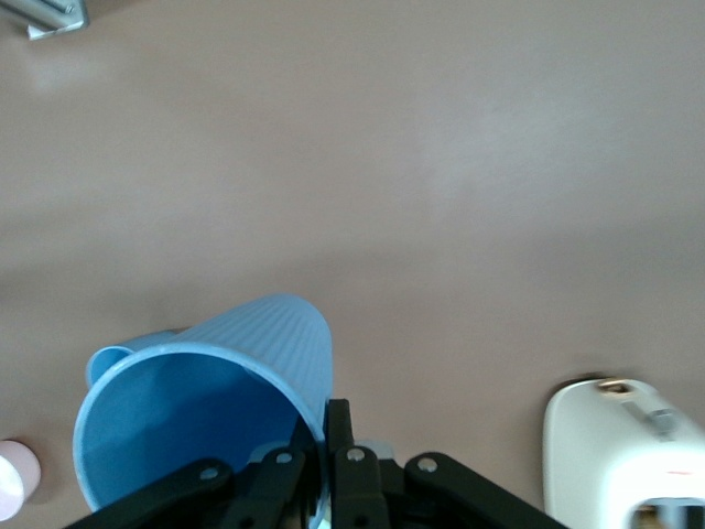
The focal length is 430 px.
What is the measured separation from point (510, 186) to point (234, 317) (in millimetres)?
452

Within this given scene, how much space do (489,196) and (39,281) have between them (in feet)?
2.17

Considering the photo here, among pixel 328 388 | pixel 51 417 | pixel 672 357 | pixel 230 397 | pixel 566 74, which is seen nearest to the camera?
pixel 328 388

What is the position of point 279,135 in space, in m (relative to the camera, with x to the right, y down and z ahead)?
(-0.099, -0.171, 0.555)

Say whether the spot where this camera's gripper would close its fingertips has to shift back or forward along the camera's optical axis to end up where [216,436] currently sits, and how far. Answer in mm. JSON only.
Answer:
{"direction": "forward", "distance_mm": 28}

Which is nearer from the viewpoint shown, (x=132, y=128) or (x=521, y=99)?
(x=521, y=99)

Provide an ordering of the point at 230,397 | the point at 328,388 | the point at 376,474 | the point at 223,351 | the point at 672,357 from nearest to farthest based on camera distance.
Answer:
the point at 376,474, the point at 223,351, the point at 328,388, the point at 230,397, the point at 672,357

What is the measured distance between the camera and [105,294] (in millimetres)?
625

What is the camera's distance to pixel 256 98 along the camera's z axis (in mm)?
551

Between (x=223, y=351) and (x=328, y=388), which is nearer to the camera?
(x=223, y=351)

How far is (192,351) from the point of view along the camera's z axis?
128 mm

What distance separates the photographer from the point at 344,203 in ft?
1.83

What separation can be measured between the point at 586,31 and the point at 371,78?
25.5cm

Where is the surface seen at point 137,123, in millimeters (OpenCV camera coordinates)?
(-297, -193, 575)

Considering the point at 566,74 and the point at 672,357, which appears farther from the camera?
the point at 672,357

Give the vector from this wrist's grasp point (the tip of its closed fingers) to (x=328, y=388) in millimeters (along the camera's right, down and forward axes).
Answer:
(0, -12, 4)

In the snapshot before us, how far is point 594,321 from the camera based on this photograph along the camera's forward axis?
544mm

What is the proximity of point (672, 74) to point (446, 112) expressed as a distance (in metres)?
0.26

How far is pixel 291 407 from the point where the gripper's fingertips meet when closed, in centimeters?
5.6

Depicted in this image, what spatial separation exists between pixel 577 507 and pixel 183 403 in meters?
0.49

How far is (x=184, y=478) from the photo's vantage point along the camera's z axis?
0.11 m

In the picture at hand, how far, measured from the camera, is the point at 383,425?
60.5 centimetres

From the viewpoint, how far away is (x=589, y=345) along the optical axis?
550mm

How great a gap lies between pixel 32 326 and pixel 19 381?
100mm

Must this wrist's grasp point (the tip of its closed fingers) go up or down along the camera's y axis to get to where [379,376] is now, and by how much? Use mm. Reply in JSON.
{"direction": "down", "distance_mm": 93}

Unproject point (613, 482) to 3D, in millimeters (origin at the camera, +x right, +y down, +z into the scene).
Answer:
(253, 212, 414)

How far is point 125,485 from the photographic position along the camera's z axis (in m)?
0.15
